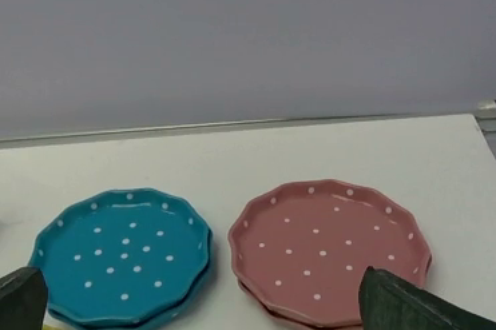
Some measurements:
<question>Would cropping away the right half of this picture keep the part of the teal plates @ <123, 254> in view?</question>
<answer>yes</answer>
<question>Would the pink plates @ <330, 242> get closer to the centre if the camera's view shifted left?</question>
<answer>no</answer>
